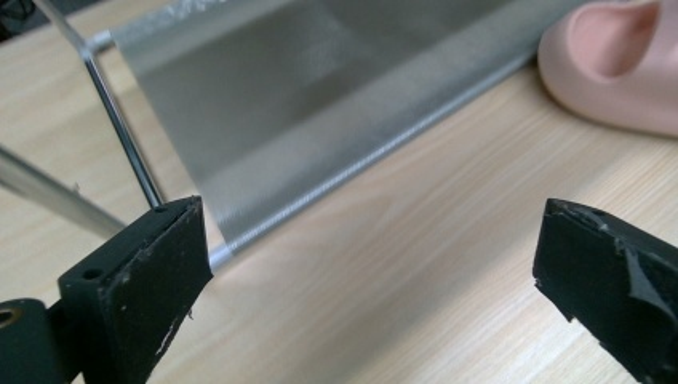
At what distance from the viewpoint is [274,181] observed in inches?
9.87

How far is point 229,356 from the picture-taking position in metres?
0.20

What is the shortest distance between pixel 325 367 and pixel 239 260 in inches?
3.40

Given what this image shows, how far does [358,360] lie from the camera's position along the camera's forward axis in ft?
0.66

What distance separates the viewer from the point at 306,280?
22.2 centimetres

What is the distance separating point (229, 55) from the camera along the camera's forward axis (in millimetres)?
311

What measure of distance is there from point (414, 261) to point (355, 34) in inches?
8.29

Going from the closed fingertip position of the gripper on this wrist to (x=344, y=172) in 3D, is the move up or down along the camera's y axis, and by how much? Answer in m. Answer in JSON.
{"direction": "up", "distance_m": 0.022}

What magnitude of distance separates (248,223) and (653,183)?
278mm

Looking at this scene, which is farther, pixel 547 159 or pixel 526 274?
pixel 547 159

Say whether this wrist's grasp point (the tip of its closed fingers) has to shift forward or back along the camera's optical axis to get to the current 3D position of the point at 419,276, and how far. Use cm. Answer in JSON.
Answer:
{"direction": "forward", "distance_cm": 10.6}

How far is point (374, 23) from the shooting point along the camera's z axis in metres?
0.32

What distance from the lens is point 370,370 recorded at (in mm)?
198

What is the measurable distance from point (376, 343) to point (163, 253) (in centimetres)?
16.5

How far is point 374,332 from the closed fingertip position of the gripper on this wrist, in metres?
0.12

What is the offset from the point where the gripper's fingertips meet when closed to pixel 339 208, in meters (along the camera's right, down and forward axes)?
(-0.009, 0.004, 0.128)

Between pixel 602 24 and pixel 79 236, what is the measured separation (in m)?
0.42

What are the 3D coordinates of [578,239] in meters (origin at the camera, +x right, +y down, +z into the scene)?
(0.050, 0.010, 0.072)

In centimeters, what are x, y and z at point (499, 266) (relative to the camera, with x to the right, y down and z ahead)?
(10.2, 4.7, 21.9)

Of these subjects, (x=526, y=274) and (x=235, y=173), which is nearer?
(x=526, y=274)

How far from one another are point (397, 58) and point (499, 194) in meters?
0.14

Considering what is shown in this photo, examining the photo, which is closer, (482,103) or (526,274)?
(526,274)

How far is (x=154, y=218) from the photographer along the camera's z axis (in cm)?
7.5

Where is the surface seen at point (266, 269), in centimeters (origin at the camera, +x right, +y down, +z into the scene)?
(-4.7, 5.0, 22.6)

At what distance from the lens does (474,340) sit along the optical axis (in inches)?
7.93

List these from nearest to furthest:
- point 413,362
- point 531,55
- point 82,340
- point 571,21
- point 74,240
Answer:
point 82,340 → point 413,362 → point 74,240 → point 571,21 → point 531,55

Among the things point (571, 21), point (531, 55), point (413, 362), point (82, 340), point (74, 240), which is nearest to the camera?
point (82, 340)
